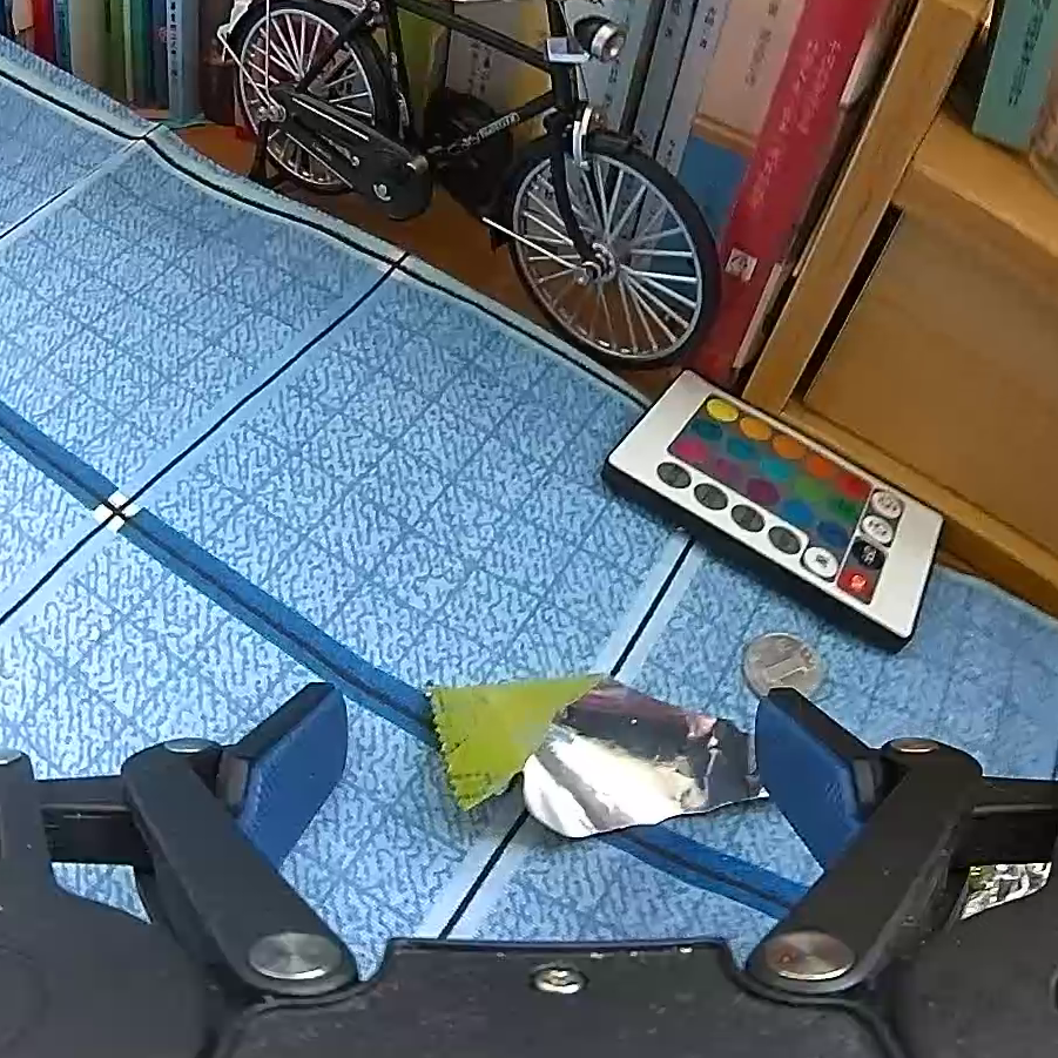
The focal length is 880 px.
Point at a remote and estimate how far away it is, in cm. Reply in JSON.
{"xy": [781, 503], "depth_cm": 21.2}
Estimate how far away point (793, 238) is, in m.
0.200
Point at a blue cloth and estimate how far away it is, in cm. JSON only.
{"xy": [118, 362], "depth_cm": 20.4}
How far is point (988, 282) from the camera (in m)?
0.181
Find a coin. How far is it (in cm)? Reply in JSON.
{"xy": [781, 664], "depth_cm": 18.9}
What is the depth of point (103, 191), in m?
0.241
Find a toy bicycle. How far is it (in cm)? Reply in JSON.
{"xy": [470, 139], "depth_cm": 22.2}
